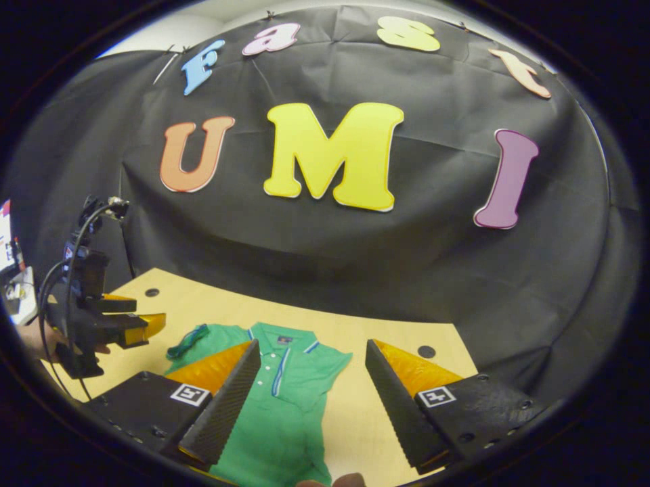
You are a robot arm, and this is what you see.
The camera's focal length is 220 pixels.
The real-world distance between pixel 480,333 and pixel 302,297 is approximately 60 cm.
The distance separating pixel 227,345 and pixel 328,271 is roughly 35 cm.
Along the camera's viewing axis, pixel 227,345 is 40 cm out.
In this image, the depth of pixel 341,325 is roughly 55 cm.
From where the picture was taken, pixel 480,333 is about 49 cm away.
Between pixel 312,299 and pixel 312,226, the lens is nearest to pixel 312,226.
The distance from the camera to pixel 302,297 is 66 cm.
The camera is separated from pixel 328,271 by 60 cm.
